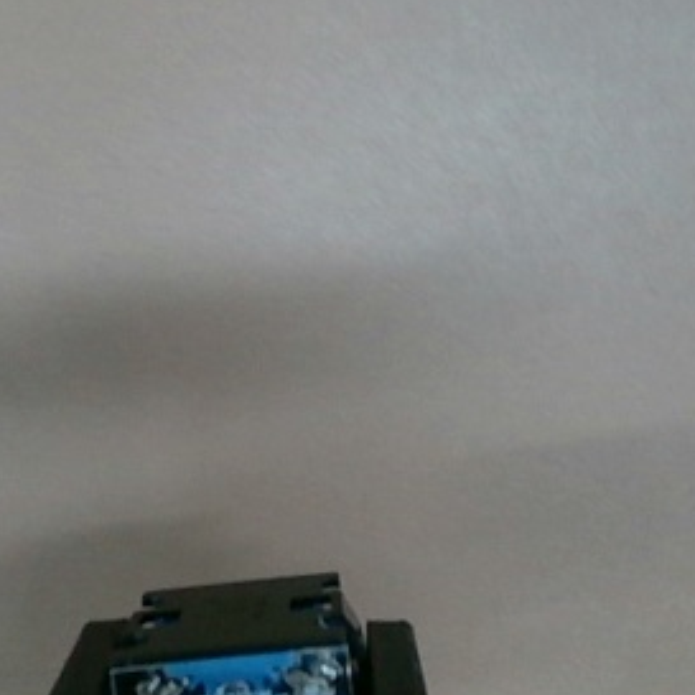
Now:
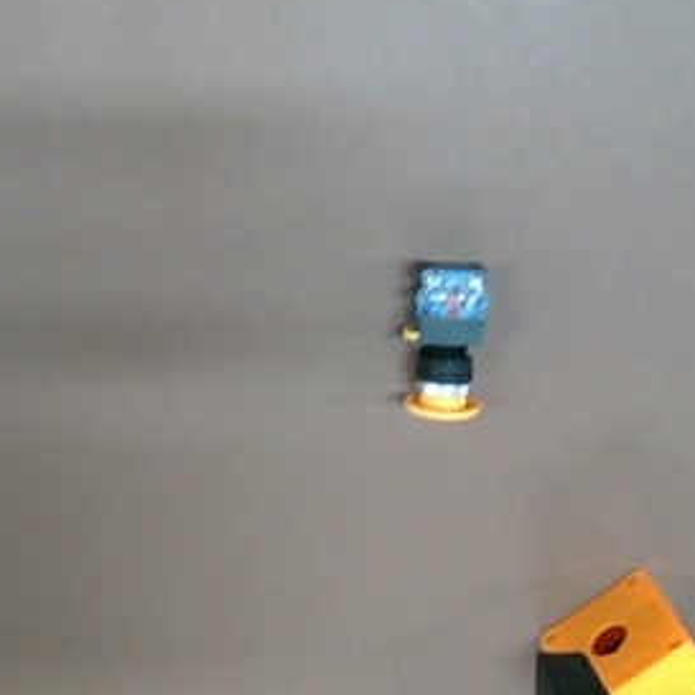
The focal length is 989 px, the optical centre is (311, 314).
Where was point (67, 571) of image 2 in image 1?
out of view
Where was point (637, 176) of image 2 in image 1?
out of view
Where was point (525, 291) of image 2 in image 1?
[561, 593]
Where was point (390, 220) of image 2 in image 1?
[252, 509]
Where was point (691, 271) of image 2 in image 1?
out of view
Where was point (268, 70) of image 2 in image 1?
out of view
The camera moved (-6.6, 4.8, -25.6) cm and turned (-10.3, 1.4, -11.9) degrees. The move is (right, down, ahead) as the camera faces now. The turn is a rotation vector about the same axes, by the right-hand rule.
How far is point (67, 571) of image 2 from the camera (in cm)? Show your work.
Match in image 1: out of view, so can't triangulate
Estimated depth ~ 55.2 cm
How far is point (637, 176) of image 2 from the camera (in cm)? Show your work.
Match in image 1: out of view, so can't triangulate
Estimated depth ~ 49.9 cm
